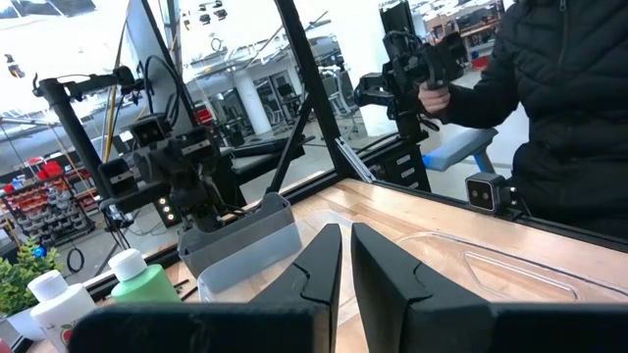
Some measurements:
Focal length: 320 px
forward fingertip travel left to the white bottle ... 7.7 in.
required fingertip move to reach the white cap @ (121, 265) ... Left by 10.2 in; down by 7.3 in; forward by 9.5 in.
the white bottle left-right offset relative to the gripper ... Left by 12.7 in.
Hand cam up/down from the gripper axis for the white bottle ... Down.
